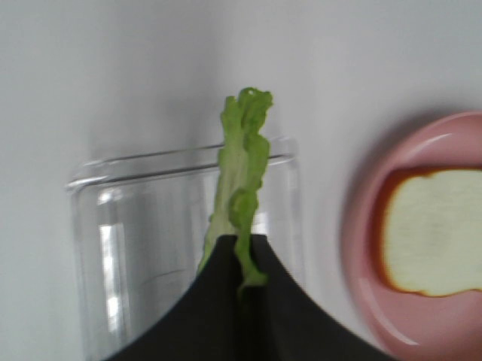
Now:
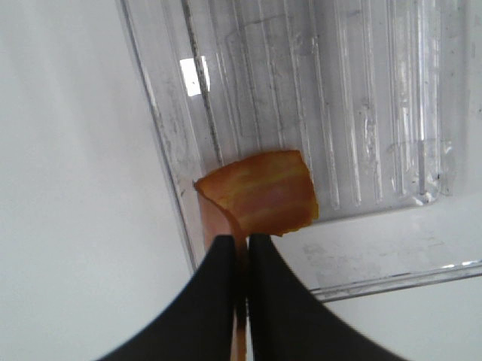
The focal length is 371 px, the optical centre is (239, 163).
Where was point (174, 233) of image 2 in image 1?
out of view
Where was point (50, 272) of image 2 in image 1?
out of view
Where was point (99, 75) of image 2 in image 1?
[49, 312]
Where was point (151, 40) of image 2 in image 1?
[90, 287]
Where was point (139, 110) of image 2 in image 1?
[75, 335]
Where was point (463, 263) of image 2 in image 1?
out of view
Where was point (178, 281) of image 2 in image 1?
out of view
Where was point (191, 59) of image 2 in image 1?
[117, 298]
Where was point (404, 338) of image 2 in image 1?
out of view
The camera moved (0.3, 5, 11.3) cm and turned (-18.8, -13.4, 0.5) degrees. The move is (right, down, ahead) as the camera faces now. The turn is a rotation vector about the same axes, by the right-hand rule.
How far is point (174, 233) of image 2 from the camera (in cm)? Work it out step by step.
Same point in image 1: out of view, so can't triangulate
Depth ≈ 19.8 cm
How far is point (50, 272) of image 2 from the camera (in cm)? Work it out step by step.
Same point in image 1: out of view, so can't triangulate
Depth ≈ 20.4 cm
